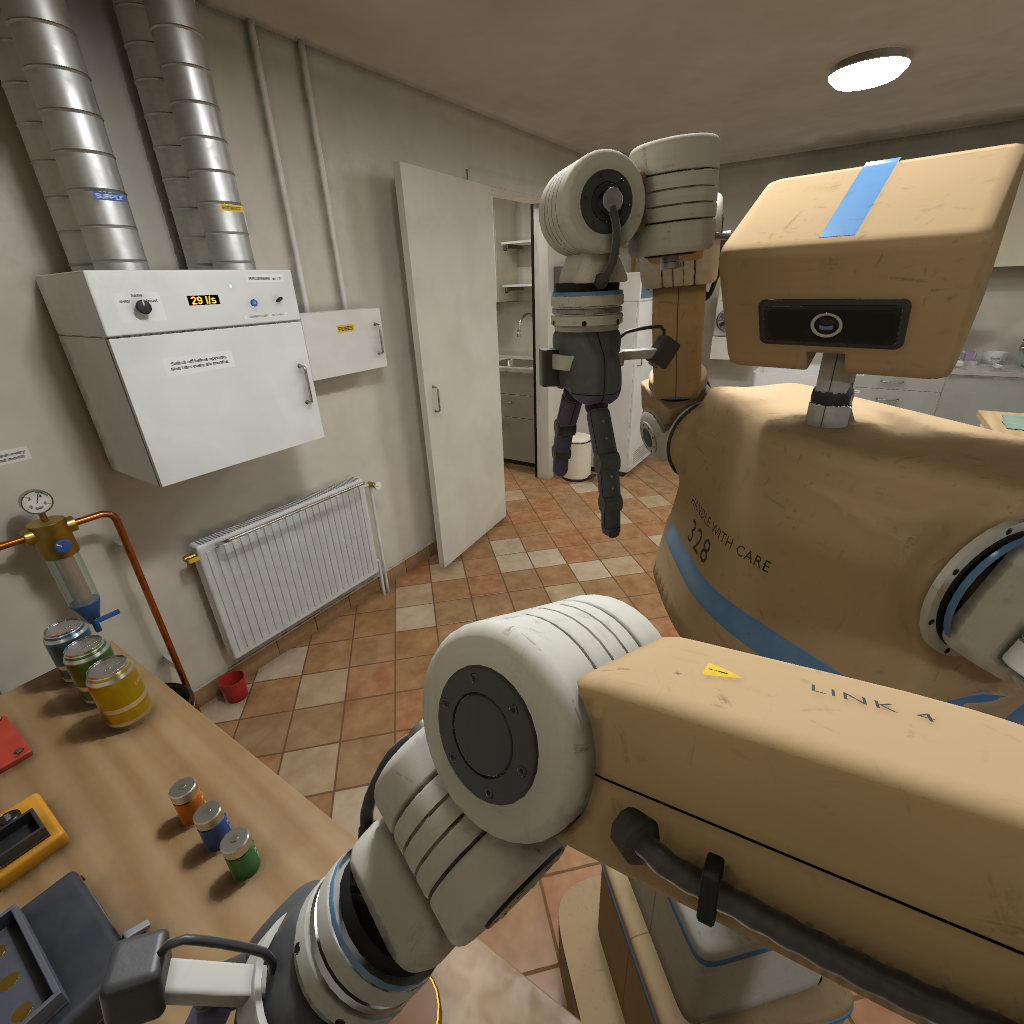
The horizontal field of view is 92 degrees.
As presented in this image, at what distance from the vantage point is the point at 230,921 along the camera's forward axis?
571 millimetres

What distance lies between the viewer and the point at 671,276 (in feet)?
1.839

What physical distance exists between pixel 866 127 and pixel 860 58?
5.009ft

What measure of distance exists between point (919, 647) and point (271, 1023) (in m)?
0.475

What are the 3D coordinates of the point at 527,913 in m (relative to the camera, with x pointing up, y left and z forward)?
(-1.098, -0.042, 1.339)

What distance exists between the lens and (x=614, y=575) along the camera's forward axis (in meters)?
2.847

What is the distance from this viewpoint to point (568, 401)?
1.544ft

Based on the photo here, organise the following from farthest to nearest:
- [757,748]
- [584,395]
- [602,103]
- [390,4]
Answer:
[602,103], [390,4], [584,395], [757,748]

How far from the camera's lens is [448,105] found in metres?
2.506

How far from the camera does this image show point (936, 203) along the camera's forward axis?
0.346 m

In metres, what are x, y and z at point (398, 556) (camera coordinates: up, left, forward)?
(-0.262, 0.669, 2.885)

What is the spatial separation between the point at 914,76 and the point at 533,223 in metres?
2.131

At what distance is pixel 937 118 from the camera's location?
3.131m

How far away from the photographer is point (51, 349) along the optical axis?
1449 mm

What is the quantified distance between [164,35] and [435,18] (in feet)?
2.980

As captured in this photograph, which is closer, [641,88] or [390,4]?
[390,4]

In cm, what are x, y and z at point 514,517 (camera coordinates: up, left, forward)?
(-4.0, -1.8, 360.0)

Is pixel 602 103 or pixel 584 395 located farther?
pixel 602 103

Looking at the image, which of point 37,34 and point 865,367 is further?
point 37,34

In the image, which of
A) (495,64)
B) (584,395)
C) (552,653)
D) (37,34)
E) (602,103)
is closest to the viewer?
(552,653)

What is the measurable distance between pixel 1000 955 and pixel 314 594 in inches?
96.22

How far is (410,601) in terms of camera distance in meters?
2.687

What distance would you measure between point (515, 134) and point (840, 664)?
11.583ft
